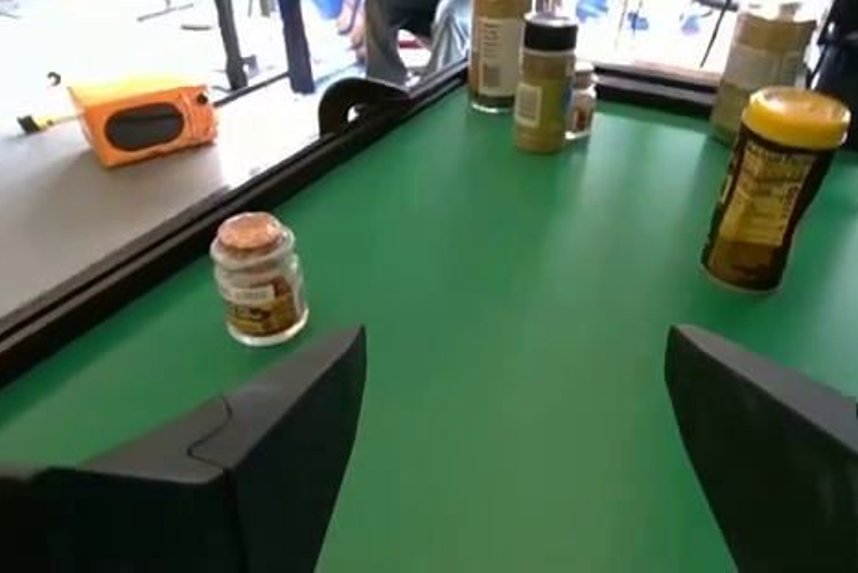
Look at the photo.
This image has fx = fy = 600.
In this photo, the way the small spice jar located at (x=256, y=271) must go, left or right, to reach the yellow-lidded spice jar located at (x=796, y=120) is right.
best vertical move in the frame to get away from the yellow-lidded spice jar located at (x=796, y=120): down
